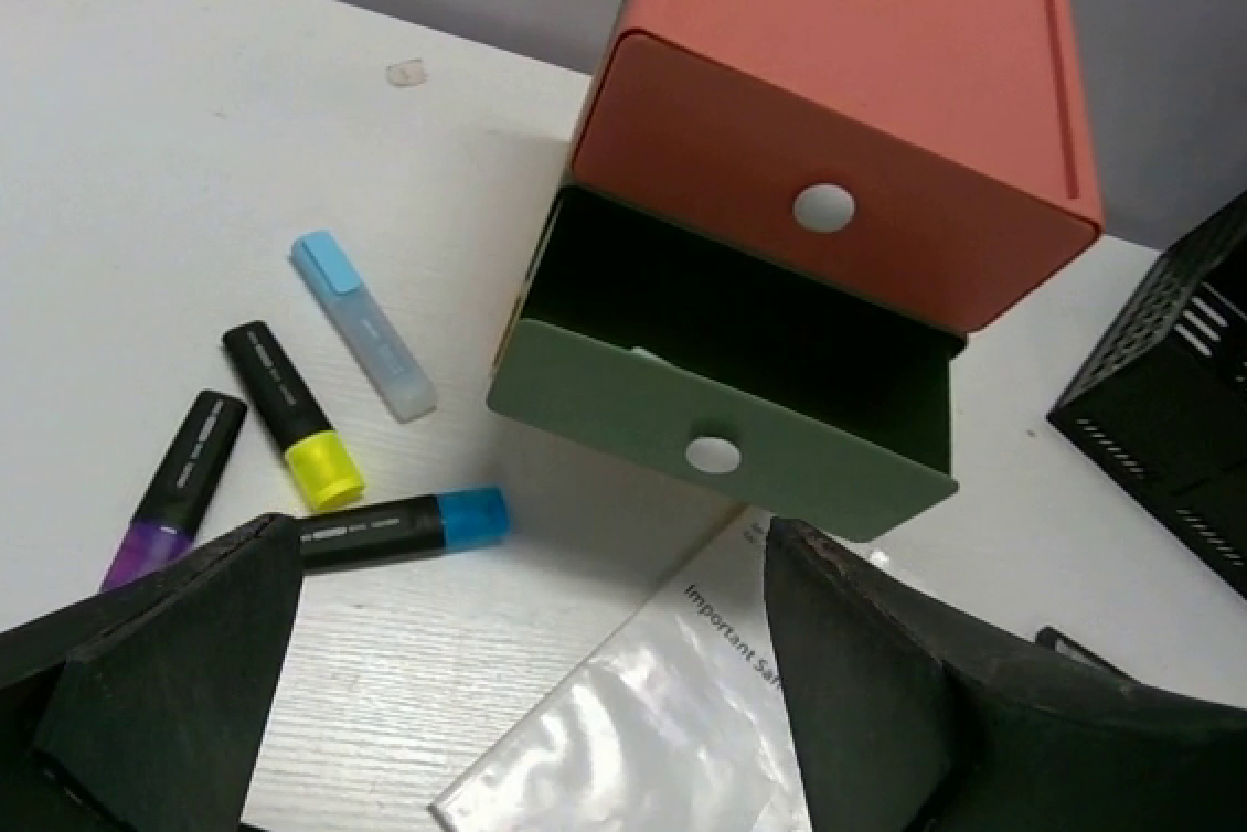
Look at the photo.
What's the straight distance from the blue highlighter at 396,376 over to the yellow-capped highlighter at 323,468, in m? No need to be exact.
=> about 0.07 m
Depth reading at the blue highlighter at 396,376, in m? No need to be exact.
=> about 0.44 m
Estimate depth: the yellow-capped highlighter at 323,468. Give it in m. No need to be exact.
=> about 0.40 m
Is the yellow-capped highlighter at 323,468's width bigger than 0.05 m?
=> no
